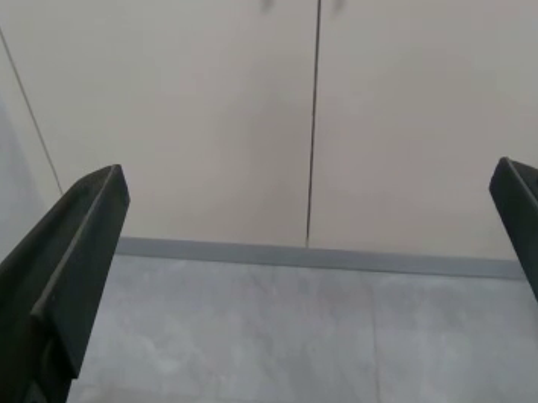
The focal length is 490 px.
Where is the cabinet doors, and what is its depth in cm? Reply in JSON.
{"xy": [170, 58], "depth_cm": 64.0}
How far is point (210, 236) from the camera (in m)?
0.869
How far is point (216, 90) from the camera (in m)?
0.670
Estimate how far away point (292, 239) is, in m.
0.867
